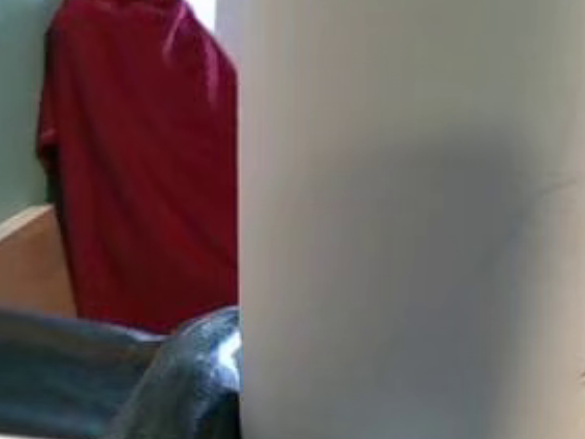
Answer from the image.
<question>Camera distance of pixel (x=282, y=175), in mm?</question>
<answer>61 millimeters.</answer>
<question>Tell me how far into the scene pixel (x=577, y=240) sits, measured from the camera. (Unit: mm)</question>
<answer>58 millimeters.</answer>
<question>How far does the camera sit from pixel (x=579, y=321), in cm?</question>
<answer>6.0 centimeters.</answer>
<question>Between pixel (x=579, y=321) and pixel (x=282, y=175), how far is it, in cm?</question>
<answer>2.4 centimeters.</answer>
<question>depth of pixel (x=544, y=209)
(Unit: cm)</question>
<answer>5.7 centimeters.</answer>
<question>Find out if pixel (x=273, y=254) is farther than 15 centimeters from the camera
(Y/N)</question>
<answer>N.</answer>
